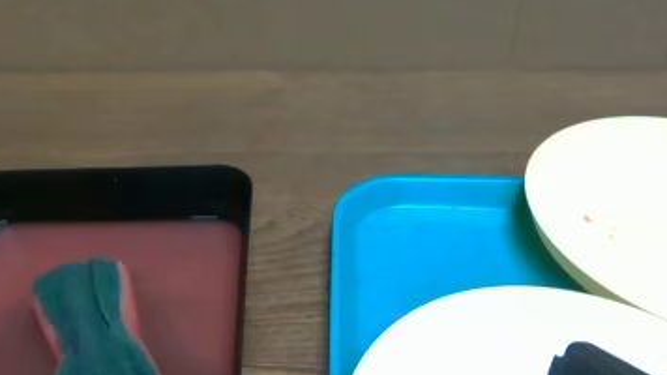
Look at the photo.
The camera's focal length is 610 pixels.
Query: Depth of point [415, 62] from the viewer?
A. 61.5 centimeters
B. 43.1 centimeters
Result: A. 61.5 centimeters
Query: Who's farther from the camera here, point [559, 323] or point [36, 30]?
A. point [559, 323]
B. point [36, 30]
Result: B. point [36, 30]
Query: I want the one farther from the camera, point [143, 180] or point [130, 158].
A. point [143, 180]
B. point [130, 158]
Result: B. point [130, 158]
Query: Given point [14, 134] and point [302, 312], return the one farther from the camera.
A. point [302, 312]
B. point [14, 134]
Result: B. point [14, 134]
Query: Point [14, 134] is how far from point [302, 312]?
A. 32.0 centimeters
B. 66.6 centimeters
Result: A. 32.0 centimeters
